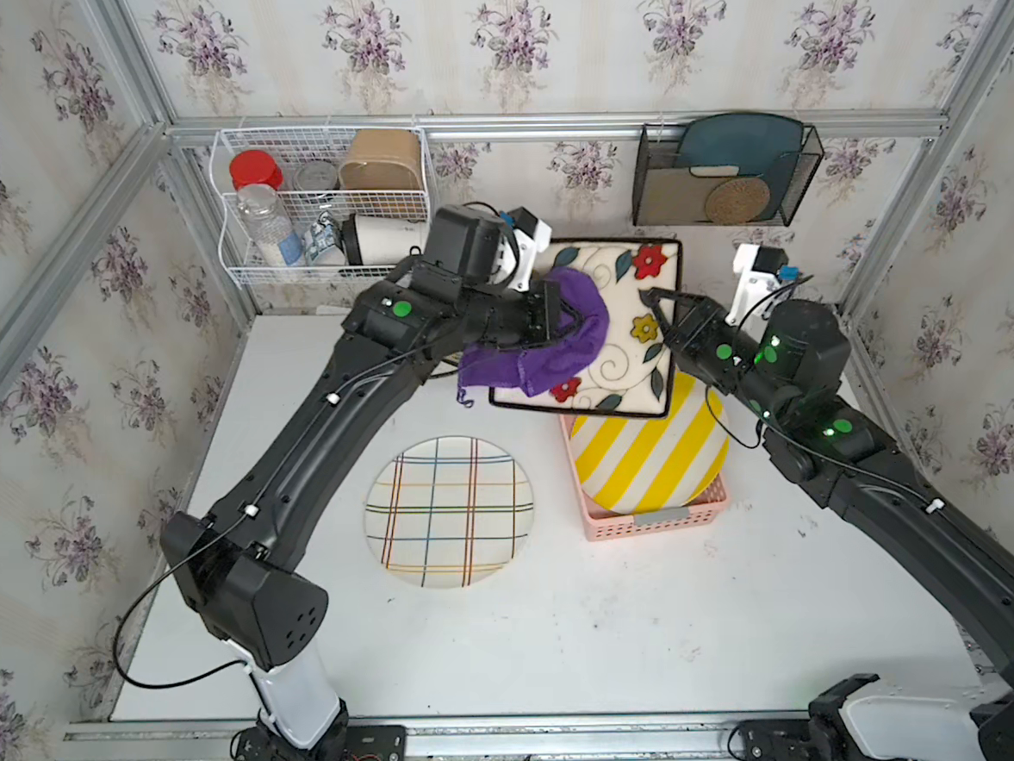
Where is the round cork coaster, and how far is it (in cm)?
(733, 200), 98.7 cm
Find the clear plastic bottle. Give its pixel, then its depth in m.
(257, 203), 0.868 m
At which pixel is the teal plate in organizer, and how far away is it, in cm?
(767, 147), 97.3 cm
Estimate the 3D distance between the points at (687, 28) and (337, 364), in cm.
72.6
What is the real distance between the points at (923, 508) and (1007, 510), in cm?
55.3
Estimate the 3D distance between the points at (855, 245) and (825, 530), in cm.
55.5
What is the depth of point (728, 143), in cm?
94.1
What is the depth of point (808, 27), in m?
0.892
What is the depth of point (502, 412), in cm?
73.0
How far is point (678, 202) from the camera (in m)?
0.988
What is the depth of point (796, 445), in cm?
55.3
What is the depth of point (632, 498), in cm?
94.5
